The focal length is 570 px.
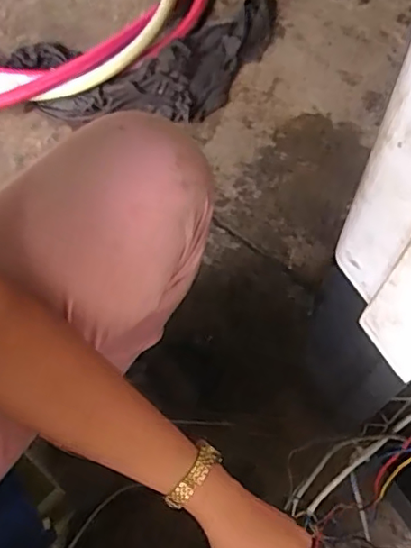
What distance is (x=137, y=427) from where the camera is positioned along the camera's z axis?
417mm

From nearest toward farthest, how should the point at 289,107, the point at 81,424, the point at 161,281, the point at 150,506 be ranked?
the point at 81,424
the point at 161,281
the point at 150,506
the point at 289,107

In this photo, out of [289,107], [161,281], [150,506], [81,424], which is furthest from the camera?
[289,107]

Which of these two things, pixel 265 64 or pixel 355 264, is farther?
pixel 265 64

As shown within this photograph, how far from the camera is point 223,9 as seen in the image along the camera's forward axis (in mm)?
1043

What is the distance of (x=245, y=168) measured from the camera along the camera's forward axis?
3.029ft

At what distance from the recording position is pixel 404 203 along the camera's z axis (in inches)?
13.98

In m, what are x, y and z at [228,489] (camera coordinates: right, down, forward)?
(0.019, 0.175, 0.439)

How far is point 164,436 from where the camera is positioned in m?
0.424

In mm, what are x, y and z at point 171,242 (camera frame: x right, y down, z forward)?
(-25, -21, 425)

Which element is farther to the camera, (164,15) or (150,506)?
(164,15)

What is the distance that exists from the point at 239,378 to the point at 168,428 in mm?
365

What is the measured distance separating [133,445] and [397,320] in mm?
214

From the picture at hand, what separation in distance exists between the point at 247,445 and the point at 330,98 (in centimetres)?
58.5

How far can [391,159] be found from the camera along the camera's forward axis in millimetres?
350

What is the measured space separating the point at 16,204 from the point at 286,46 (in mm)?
758

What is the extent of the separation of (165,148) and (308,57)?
0.693 m

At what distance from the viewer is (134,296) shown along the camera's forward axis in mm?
437

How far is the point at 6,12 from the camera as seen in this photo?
104.8 cm

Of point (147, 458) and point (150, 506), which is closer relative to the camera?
point (147, 458)

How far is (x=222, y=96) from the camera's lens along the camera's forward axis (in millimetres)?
973

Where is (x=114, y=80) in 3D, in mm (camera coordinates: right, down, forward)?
(-142, -299, 945)

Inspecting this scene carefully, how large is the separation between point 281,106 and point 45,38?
1.334 ft
